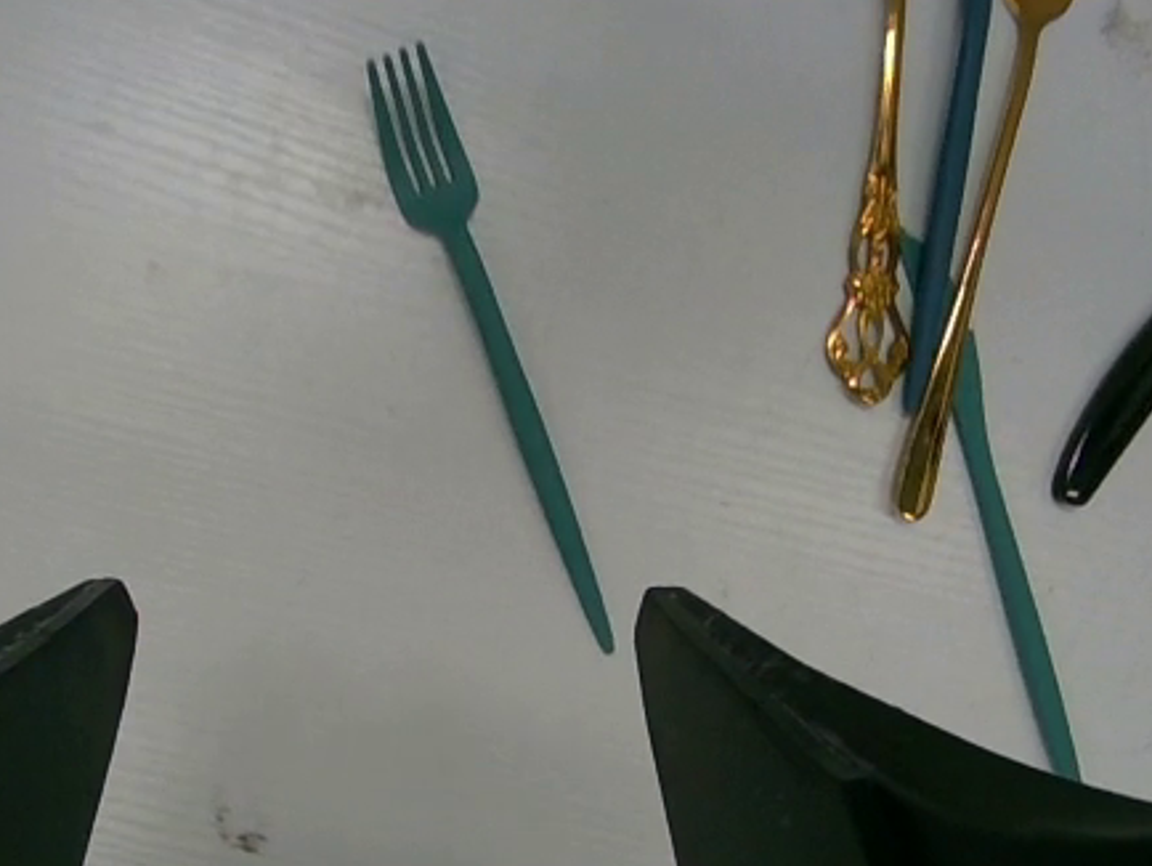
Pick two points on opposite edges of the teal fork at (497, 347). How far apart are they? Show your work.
Actual size ~ 17.8 cm
Edge pixels: (385, 59), (613, 643)
Apparent size = sqrt((613 - 385)**2 + (643 - 59)**2) = 627 px
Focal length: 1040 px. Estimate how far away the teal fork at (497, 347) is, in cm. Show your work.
Distance = focal length * actual size / apparent size = 1040 * 17.8 / 627 = 29.5 cm
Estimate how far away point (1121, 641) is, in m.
0.321
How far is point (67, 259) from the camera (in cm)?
28.3
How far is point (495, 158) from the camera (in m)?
0.293
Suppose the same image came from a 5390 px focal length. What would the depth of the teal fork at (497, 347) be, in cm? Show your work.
Distance = focal length * actual size / apparent size = 5390 * 17.8 / 627 = 153.0 cm
